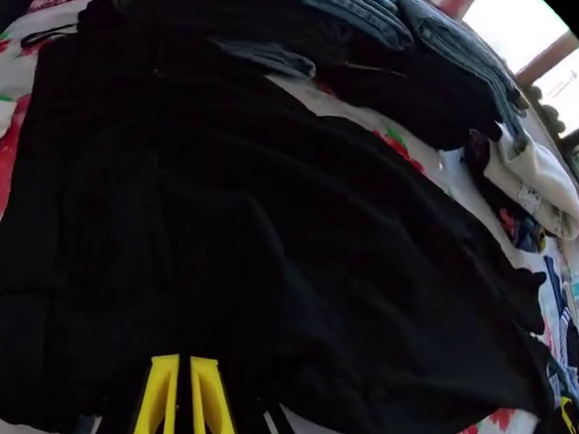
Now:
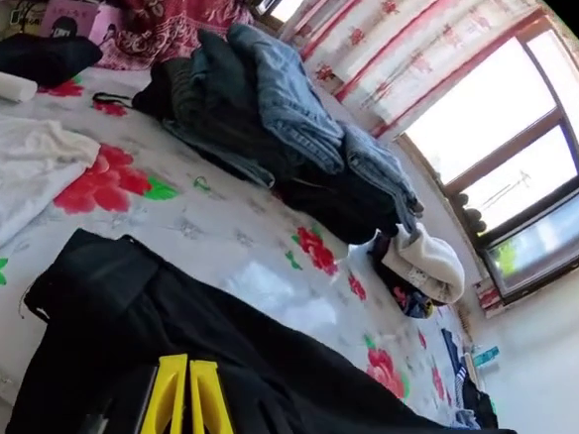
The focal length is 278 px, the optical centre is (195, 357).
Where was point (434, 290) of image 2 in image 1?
[551, 220]
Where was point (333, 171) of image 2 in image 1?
[400, 46]
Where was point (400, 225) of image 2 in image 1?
[502, 125]
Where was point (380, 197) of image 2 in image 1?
[472, 84]
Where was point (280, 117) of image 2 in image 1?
out of view
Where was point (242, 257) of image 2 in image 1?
hidden
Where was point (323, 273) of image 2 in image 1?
hidden
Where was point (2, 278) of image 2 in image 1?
out of view
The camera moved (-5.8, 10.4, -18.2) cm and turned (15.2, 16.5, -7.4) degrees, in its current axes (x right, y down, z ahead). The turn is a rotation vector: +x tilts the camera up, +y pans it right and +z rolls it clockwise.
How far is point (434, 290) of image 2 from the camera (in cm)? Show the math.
In image 1: (551, 220)
Lens distortion: too large to triangulate
Depth by eye ≈ 68.2 cm
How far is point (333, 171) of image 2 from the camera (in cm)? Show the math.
In image 1: (400, 46)
Lens distortion: too large to triangulate
Depth by eye ≈ 54.8 cm
